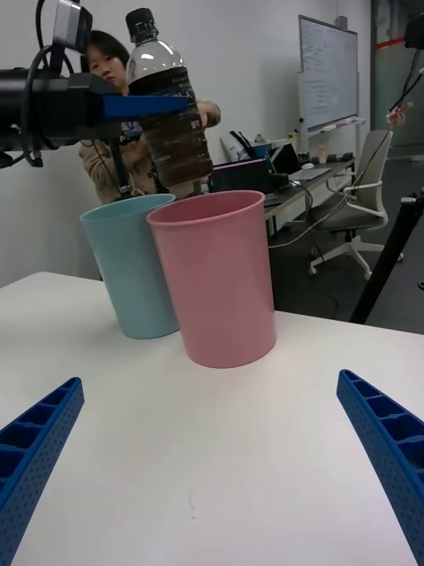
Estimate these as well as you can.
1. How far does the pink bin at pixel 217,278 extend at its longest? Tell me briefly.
Approximately 10 inches.
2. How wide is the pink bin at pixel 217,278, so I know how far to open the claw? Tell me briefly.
Somewhere near 6 inches.
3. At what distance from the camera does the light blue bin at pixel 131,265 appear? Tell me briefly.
Approximately 21 inches.
